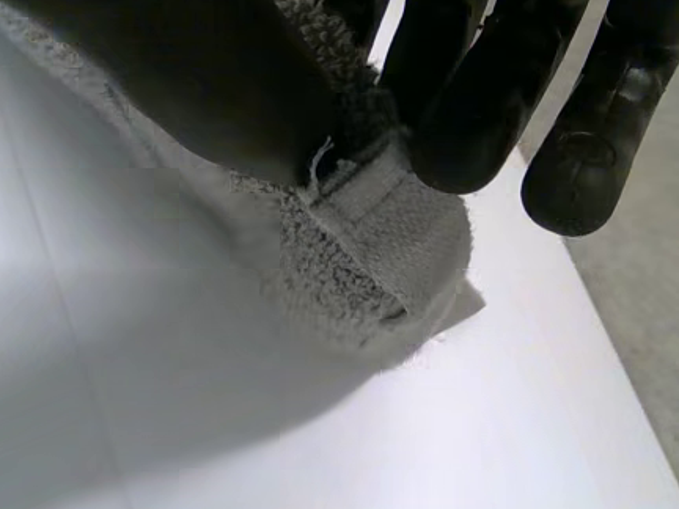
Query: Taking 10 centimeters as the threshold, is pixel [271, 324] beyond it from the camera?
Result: Yep
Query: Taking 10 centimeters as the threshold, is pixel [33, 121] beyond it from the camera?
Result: Yep
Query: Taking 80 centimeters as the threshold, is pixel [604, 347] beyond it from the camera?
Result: Nope
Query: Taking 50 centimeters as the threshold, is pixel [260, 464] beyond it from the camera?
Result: Nope
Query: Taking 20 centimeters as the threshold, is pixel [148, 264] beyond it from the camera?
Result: Yep
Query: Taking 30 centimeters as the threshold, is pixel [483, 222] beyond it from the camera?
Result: Yep
